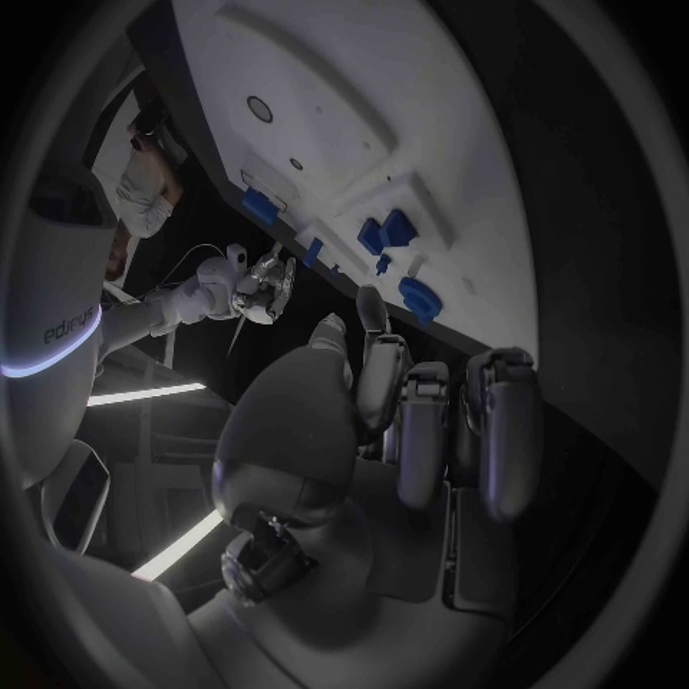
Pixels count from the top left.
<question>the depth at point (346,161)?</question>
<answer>Maybe 11.1 cm.</answer>
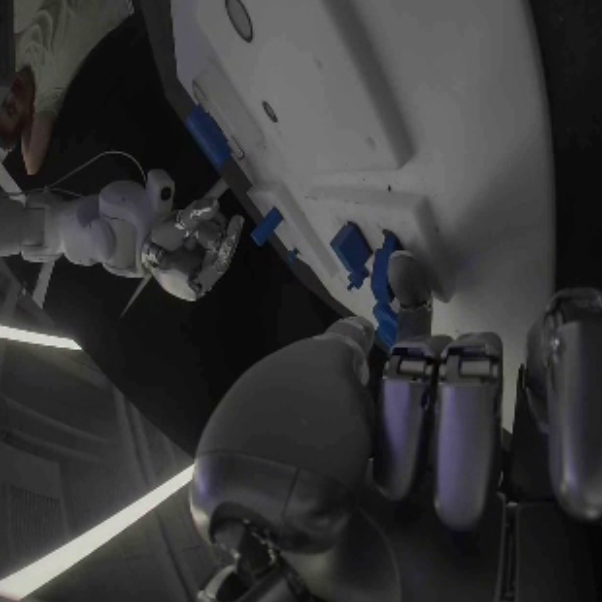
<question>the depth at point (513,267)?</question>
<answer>Maybe 8.2 cm.</answer>
